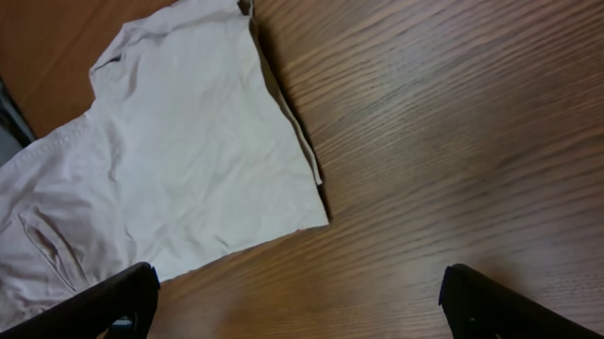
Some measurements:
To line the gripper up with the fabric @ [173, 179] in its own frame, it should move 18.1 centimeters left and 12.3 centimeters down.
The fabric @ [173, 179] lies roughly 38.3 centimeters from the fingertips.
